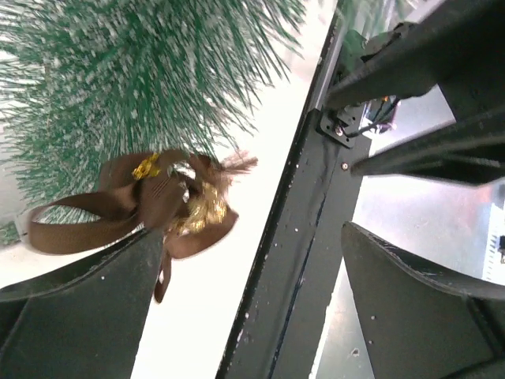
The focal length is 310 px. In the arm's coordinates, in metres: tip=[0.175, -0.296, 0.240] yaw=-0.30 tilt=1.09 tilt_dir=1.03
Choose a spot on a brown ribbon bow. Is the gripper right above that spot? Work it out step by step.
Brown ribbon bow: at (143, 189)
Spot straight below the gripper: (214, 232)
Offset right in the picture ≈ -0.047 m
Offset up in the picture ≈ 0.021 m
Picture right, in the arm's axes = (cos(yaw), sin(yaw)) = (cos(-0.30), sin(-0.30)) = (0.955, -0.296)
Picture up, in the arm's axes = (-sin(yaw), cos(yaw)) = (0.296, 0.955)
Move = offset right × picture right + offset up × picture up = -0.047 × (0.955, -0.296) + 0.021 × (0.296, 0.955) = (-0.039, 0.034) m
Goal = tip + move = (0.175, -0.296) + (-0.039, 0.034) = (0.136, -0.262) m
Distance to move = √((-0.039)² + 0.034²) = 0.052 m
Lined up (within 0.02 m)? 0.052 ≥ 0.02, so no
